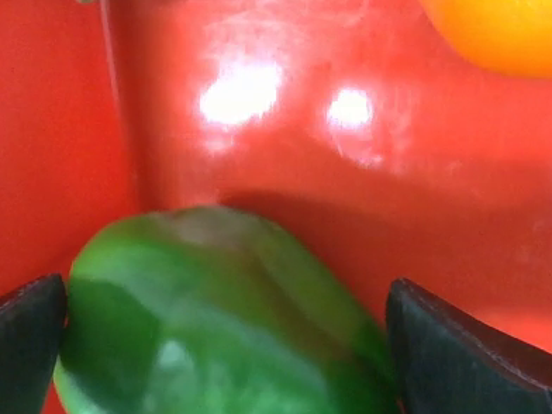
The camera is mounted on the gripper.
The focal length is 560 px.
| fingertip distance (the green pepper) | 4cm. |
